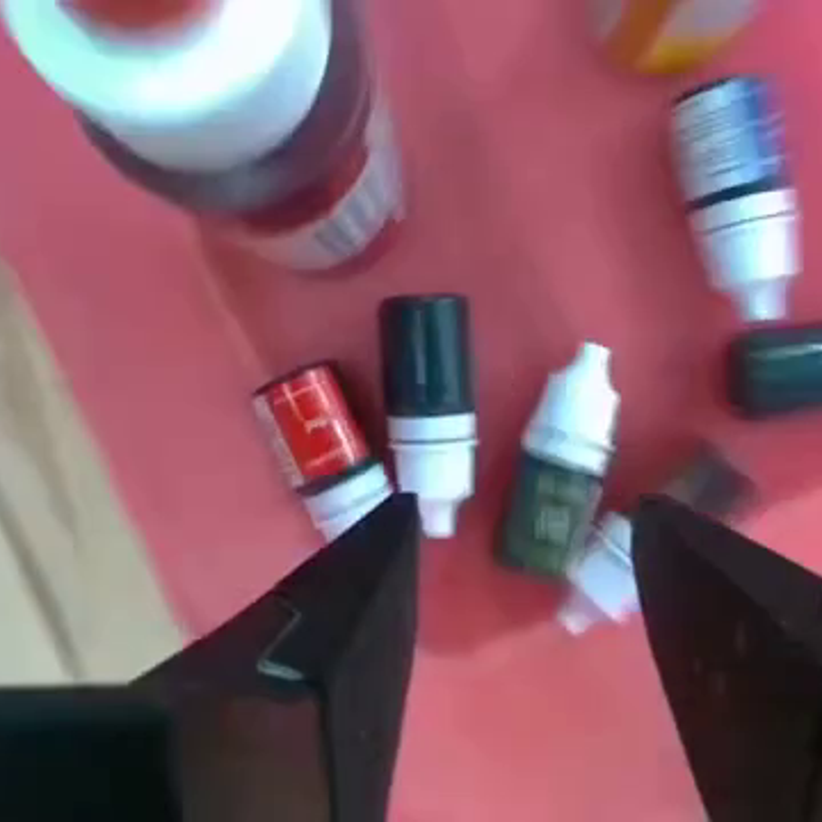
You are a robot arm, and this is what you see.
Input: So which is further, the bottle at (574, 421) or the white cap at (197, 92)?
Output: bottle
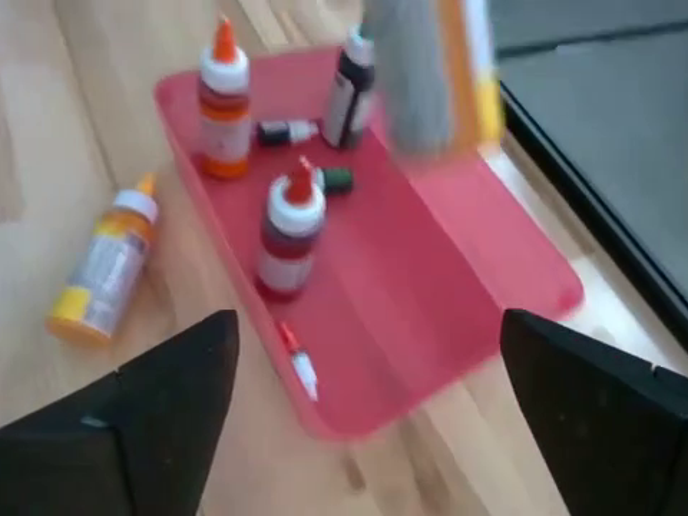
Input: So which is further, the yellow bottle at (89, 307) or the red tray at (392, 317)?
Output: red tray
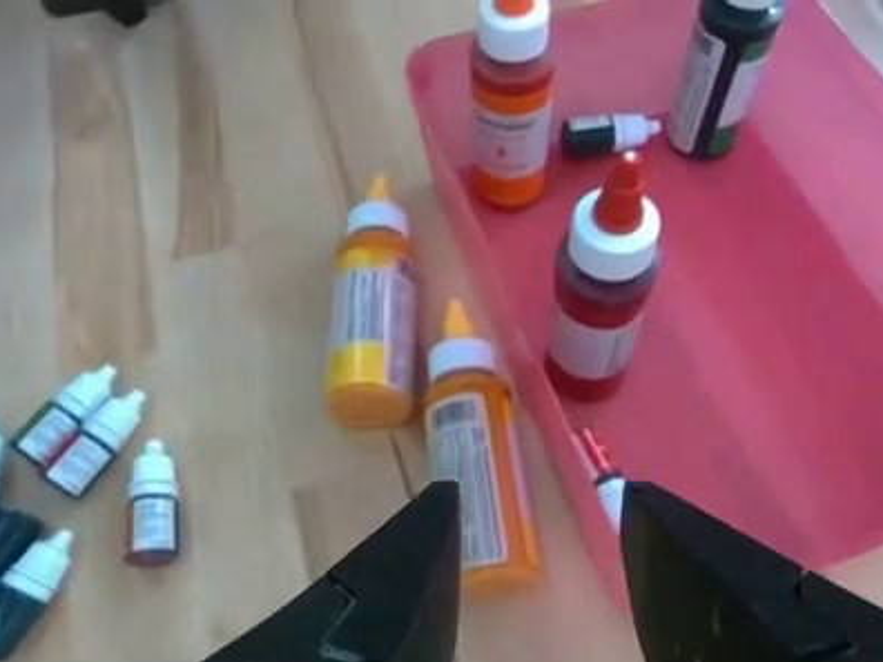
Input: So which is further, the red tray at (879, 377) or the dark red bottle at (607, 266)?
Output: red tray
